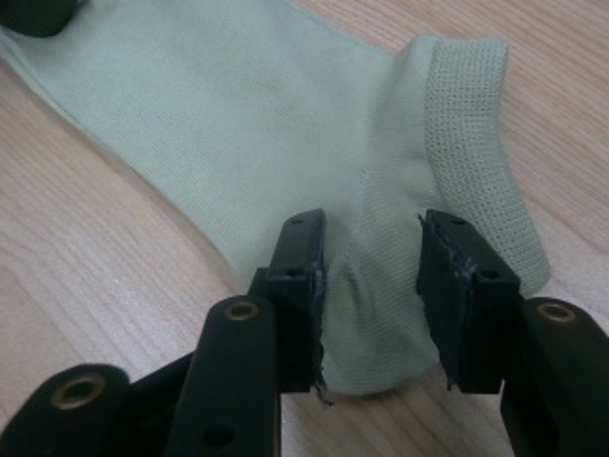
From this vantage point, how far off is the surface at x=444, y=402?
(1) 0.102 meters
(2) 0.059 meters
1
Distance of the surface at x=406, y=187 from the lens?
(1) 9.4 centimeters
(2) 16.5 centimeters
1
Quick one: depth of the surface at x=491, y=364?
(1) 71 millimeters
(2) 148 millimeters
1
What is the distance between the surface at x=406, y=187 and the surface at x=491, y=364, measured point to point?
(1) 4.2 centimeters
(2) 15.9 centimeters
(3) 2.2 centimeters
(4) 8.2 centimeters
1
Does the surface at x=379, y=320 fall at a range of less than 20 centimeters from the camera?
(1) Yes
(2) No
1
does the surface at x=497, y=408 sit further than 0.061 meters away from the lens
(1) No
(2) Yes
2
